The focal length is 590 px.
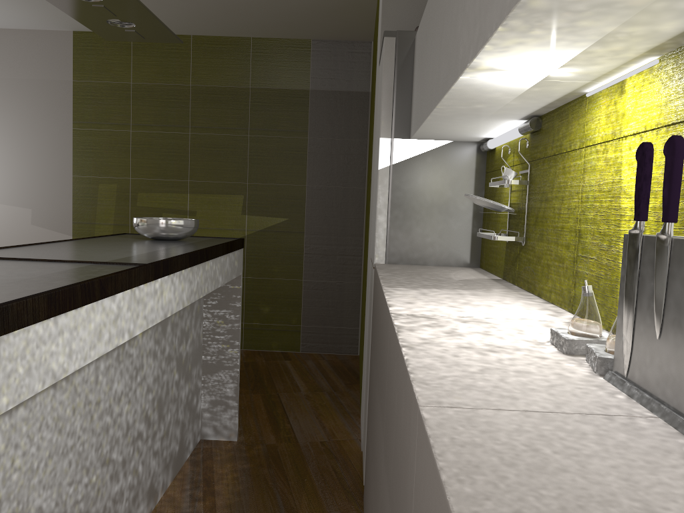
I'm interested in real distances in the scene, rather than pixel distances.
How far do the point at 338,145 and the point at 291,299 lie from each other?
142 cm

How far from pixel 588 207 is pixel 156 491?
215 centimetres

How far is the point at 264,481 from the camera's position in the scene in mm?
2844

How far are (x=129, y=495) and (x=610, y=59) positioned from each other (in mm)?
2160

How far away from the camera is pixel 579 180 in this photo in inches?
58.1

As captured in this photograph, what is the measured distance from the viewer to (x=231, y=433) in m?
3.30

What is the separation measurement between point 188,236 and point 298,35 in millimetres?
2783

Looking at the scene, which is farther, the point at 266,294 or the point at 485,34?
the point at 266,294

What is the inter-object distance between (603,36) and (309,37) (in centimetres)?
440

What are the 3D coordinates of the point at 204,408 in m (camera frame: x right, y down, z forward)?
(-0.76, 0.85, 3.29)

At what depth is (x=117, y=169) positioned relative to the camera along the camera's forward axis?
5.25 m

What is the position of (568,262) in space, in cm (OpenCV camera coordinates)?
(58, 1, 153)

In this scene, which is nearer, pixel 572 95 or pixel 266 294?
pixel 572 95

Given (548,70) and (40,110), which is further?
(40,110)

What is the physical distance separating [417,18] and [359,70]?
2.13 m

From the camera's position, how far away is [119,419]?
2.12 metres

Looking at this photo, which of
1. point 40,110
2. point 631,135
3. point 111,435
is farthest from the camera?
point 40,110

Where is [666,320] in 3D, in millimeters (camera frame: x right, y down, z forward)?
(414, 82, 755)

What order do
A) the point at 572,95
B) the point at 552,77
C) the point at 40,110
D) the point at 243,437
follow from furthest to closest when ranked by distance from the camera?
the point at 40,110 → the point at 243,437 → the point at 572,95 → the point at 552,77

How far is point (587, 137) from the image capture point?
1.44 metres

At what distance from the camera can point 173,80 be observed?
5169 millimetres

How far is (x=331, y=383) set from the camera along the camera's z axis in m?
4.46

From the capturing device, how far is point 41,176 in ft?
17.3
